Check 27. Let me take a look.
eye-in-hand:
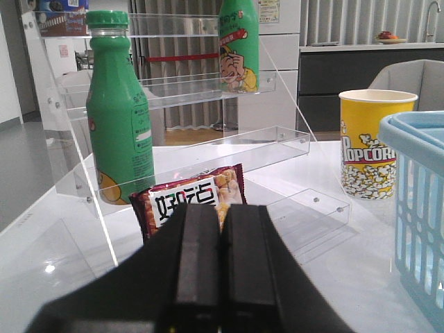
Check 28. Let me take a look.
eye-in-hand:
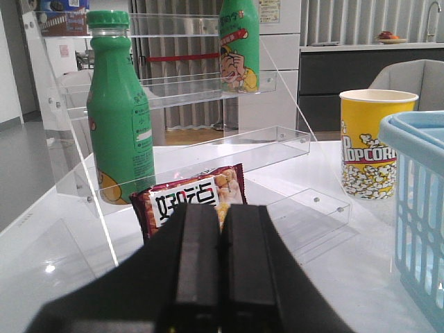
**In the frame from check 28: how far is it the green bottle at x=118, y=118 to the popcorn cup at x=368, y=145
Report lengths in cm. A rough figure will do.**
40 centimeters

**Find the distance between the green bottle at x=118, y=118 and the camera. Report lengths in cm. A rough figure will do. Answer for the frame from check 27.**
36 centimeters

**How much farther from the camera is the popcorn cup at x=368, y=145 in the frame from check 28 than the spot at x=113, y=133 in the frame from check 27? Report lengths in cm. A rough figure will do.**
20 centimeters

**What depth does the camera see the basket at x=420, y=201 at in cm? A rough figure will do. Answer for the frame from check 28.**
33 centimeters

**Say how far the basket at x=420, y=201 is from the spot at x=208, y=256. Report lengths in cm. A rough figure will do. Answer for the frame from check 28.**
31 centimeters

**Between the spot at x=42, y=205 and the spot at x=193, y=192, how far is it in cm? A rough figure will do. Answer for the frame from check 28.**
38 centimeters

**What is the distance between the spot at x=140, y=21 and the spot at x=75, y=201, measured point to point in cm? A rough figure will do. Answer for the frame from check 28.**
35 centimeters

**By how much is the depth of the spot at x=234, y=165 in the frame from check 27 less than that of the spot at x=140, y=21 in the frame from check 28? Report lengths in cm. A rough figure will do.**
7 centimeters

